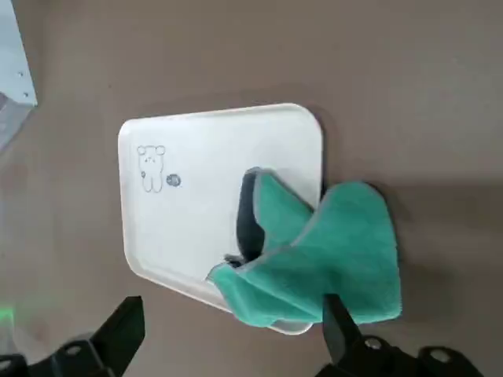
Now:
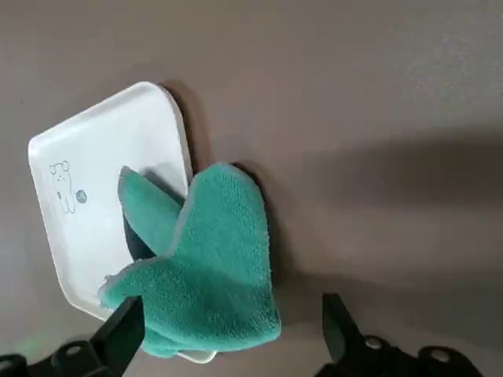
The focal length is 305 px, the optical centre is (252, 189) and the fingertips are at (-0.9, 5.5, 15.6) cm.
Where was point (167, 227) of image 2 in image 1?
[297, 224]
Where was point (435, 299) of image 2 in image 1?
out of view
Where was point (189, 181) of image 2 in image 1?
[323, 190]
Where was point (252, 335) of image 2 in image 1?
[379, 313]
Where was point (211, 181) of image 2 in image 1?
[350, 195]
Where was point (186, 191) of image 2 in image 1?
[317, 197]
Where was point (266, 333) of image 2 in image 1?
[391, 312]
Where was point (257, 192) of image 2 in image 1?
[386, 208]
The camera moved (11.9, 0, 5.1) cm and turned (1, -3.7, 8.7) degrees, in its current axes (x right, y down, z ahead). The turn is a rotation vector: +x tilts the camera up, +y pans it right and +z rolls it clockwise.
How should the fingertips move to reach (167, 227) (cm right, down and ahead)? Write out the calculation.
Match in image 1: (297, 224)
Lens distortion: small
Without the rotation = (297, 224) rotated by (-1, 3.7, -8.7) degrees = (323, 221)
Parallax in x = 323 - 167 = 156 px
Pixels from centre = 323 - 252 = 71 px
Depth = (focal length · move right - pixels from centre · move ahead) / parallax = (305 · 11.9 - 71 · 5.1) / 156 = (3629.5 - 362.1) / 156 = 3267.4 / 156 = 20.9 cm
Right of the camera = (x - centre x) · depth / focal length = (167 - 252) · 20.9 / 305 = -5.8 cm
Down from the camera = (y - centre y) · depth / focal length = (227 - 189) · 20.9 / 305 = 2.6 cm
From the fingertips = (right, down, depth) - fingertips = (-5.8, 2.6, 20.9) - (-0.9, 5.5, 15.6) = (-4.9, -2.9, 5.3) cm
Between the fingers? no
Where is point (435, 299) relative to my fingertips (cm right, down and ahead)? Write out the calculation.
Match in image 1: out of view, so can't triangulate
Depth by eye ≈ 13.7 cm
Right of the camera = (x - centre x) · depth / focal length = (435 - 252) · 13.7 / 305 = 8.2 cm
Down from the camera = (y - centre y) · depth / focal length = (299 - 189) · 13.7 / 305 = 4.9 cm
From the fingertips = (right, down, depth) - fingertips = (8.2, 4.9, 13.7) - (-0.9, 5.5, 15.6) = (9.1, -0.6, -1.9) cm
Between the fingers? no
